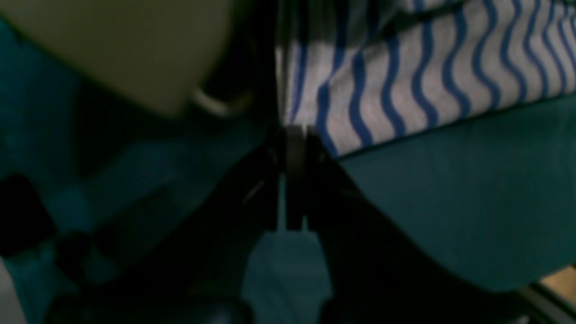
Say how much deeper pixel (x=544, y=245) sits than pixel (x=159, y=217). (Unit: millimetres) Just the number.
24
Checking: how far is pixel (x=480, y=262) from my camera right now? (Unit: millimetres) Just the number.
173
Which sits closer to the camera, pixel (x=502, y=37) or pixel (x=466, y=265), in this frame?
pixel (x=502, y=37)
